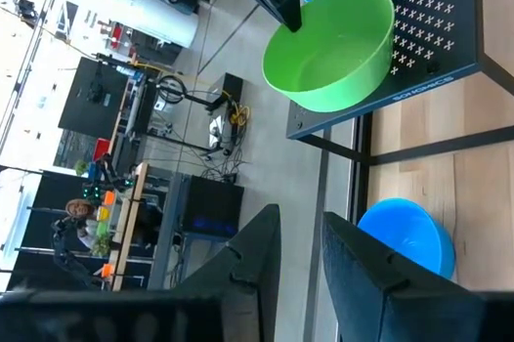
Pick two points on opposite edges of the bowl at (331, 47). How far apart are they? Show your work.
True span: about 11.5 cm
Edges: (265, 51), (392, 51)
Apparent span = 392 - 265 = 127 px
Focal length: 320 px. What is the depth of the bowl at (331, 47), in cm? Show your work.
Distance = focal length * true span / apparent span = 320 * 11.5 / 127 = 29.0 cm
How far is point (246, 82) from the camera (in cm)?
331.0
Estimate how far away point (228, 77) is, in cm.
341.3
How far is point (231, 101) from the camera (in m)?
3.351
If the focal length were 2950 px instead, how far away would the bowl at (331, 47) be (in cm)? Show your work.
Distance = focal length * true span / apparent span = 2950 * 11.5 / 127 = 267.1 cm
